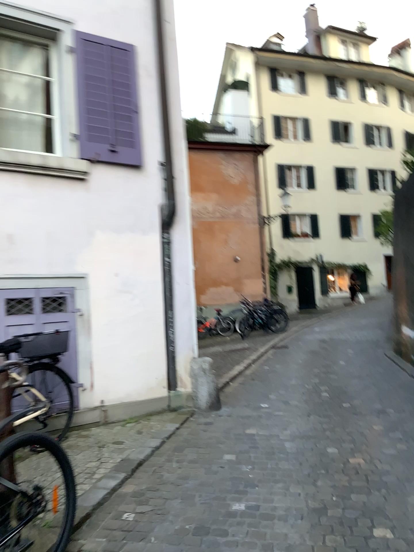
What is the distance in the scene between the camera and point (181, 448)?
367cm

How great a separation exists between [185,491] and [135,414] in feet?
5.45

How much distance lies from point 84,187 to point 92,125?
655 mm

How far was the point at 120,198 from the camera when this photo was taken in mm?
4812

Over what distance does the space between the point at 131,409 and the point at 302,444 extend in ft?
5.69

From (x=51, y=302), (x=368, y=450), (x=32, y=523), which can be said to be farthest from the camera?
(x=51, y=302)

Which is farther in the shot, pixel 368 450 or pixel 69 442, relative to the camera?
pixel 69 442

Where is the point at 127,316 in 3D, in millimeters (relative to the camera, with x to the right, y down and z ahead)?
(-803, 478, 4684)

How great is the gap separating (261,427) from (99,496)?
170 centimetres

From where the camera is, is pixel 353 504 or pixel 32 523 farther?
pixel 353 504

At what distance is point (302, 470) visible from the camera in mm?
3188

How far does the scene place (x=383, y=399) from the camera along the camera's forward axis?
486cm

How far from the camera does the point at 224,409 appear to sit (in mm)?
4684

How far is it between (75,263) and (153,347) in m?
1.18

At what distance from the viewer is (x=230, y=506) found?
2.71 metres

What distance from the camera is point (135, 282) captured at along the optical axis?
4785 millimetres

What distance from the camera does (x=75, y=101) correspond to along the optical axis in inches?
181

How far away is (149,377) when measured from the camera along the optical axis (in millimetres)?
4750

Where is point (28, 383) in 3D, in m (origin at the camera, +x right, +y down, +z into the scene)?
(-1.47, 0.94, 3.81)

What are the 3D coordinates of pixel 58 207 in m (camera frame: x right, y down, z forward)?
(-1.42, -0.60, 4.41)

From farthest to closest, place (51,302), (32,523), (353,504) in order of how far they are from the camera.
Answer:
(51,302)
(353,504)
(32,523)

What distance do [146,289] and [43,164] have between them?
1.59m
